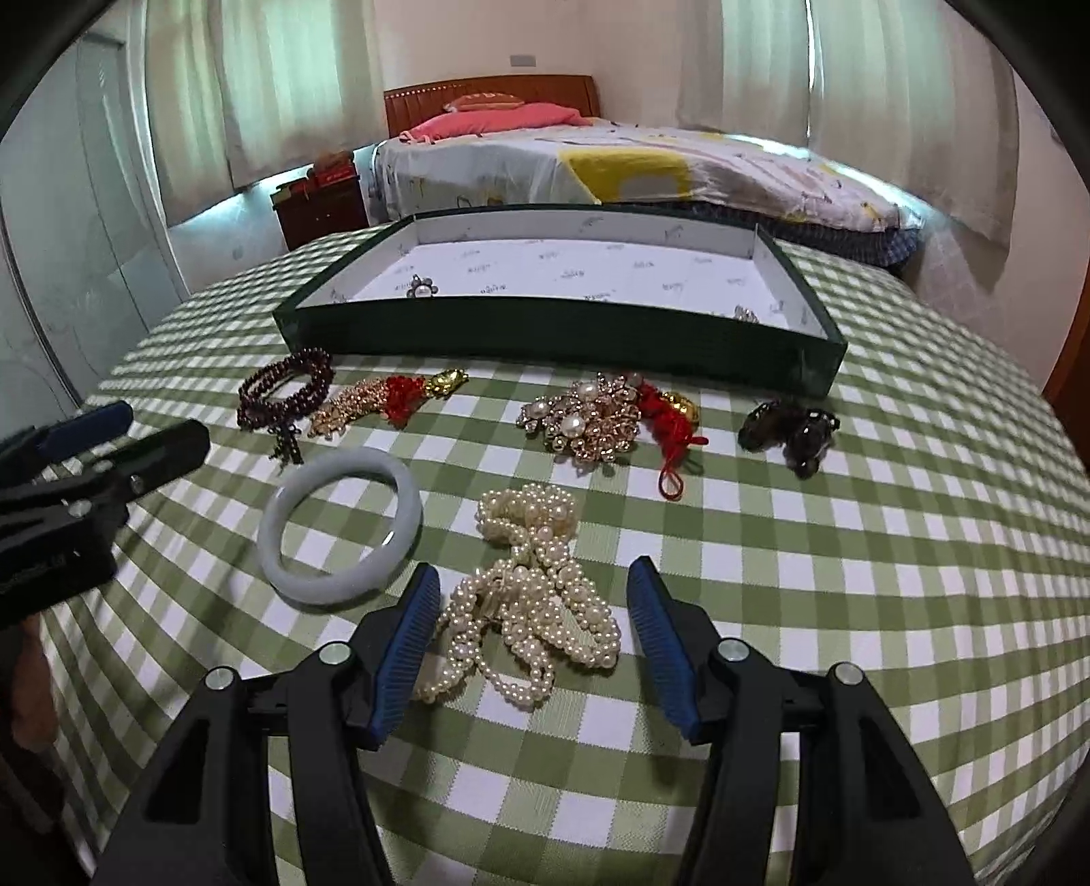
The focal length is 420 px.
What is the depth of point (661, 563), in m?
0.130
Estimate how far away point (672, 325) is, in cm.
17.3
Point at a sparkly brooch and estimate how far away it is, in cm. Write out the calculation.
Position in the image: (592, 420)
Edge pixels: (519, 414), (638, 419)
Apparent size = √((638 − 519)² + (419 − 414)²) = 119 px
Actual size ≈ 5.0 cm
Depth = focal length × actual size / apparent size = 420 × 5.0 / 119 = 17.6 cm
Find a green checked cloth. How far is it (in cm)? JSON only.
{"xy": [838, 552], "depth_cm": 12.2}
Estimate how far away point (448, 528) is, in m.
0.145
